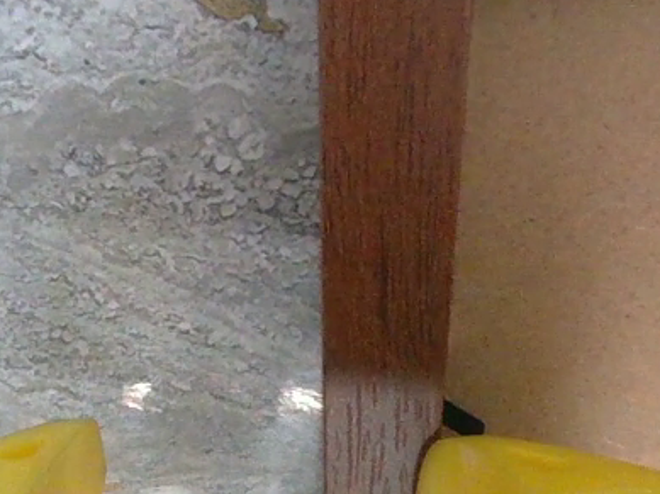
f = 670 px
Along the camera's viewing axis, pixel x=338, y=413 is 9.6 cm out.
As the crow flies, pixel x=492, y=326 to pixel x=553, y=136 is 2.8 cm.
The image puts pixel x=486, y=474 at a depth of 8.3 cm.
